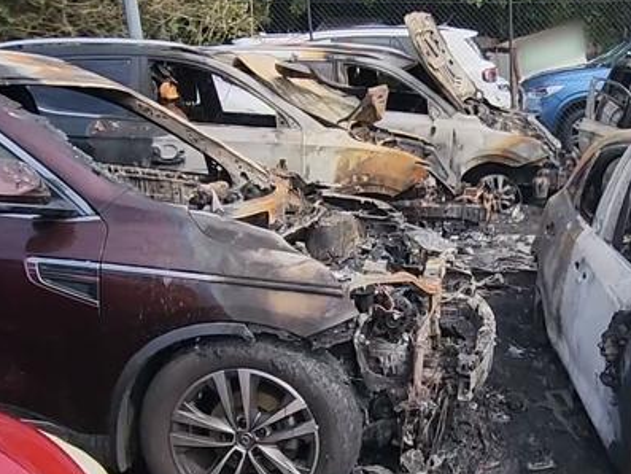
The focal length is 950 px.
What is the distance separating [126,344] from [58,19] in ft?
36.1

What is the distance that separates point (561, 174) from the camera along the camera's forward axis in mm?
9088

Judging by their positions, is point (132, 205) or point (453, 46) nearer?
point (132, 205)

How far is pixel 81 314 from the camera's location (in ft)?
10.5

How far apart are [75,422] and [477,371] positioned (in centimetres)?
156

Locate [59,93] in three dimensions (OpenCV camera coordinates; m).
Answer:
(-1.31, -0.74, 4.85)

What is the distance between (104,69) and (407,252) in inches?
136

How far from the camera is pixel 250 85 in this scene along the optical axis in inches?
291

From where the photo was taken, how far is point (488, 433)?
4.17 metres

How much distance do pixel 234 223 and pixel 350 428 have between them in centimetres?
85

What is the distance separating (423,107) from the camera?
8.79 m

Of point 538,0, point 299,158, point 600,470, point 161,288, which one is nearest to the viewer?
point 161,288

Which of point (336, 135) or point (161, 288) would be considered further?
point (336, 135)

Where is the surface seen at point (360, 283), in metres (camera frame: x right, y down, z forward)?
(0.17, 0.18, 3.63)

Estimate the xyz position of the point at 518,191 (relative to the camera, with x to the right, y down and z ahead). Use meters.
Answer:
(1.84, -0.41, 8.79)

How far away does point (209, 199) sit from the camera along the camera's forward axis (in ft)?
14.8

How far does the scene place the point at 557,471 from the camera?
13.1ft

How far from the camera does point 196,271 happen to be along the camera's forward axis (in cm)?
322

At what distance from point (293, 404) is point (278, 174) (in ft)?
8.46

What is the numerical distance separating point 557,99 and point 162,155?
28.3ft

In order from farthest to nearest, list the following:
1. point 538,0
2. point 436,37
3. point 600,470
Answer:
point 538,0 > point 436,37 > point 600,470

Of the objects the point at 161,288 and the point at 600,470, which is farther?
the point at 600,470

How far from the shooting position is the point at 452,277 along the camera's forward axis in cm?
483
